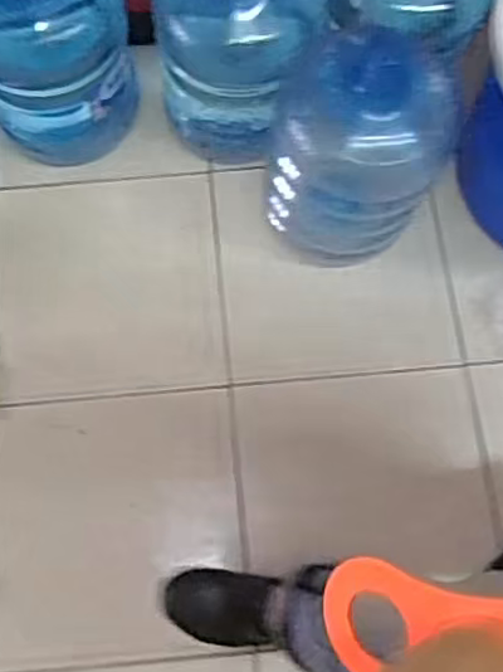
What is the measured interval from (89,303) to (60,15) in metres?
0.494

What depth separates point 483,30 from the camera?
115.3cm

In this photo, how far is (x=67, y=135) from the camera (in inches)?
55.18

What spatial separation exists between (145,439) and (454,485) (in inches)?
20.29

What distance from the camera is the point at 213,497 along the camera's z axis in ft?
4.297

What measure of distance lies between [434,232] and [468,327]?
179 millimetres

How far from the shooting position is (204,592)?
1.238 metres

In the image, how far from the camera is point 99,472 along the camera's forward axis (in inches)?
51.61

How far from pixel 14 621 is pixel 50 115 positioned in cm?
81.5

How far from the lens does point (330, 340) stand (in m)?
1.409

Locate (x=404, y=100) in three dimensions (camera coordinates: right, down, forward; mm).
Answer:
(211, -326, 1055)

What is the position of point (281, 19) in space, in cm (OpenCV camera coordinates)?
(4.5, -47.0, 111.4)

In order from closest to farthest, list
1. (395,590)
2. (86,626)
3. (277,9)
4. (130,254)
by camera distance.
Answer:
(395,590) → (277,9) → (86,626) → (130,254)

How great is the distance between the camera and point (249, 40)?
1.134 meters

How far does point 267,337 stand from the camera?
1.412m

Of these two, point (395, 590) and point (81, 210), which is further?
point (81, 210)

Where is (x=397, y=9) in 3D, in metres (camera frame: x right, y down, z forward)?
(0.226, -0.501, 1.156)

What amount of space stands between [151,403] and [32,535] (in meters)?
0.282

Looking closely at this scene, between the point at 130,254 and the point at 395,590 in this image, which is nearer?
the point at 395,590

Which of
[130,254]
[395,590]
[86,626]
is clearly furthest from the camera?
[130,254]

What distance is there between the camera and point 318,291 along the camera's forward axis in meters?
1.430

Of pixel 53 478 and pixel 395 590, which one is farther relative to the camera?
pixel 53 478

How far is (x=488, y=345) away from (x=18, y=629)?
893 mm
